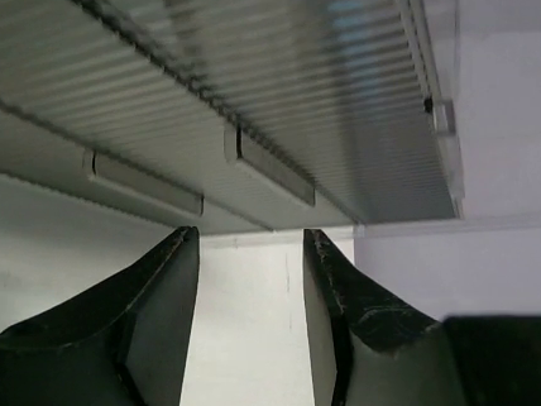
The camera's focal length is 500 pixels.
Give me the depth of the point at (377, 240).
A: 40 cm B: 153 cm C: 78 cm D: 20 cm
C: 78 cm
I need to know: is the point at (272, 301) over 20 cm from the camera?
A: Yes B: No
A: Yes
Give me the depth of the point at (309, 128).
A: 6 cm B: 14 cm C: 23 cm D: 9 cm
B: 14 cm
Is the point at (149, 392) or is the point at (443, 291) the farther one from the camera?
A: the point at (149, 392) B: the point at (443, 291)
B: the point at (443, 291)
